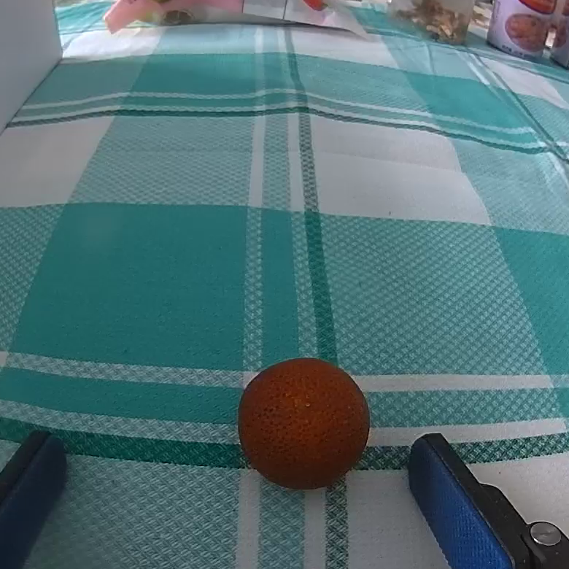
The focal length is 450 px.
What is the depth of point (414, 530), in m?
0.100
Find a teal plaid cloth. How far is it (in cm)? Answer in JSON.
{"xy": [532, 275], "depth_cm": 15.2}
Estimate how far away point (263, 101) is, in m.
0.226
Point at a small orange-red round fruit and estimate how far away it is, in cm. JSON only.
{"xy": [302, 413], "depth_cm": 9.6}
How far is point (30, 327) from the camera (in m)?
0.137
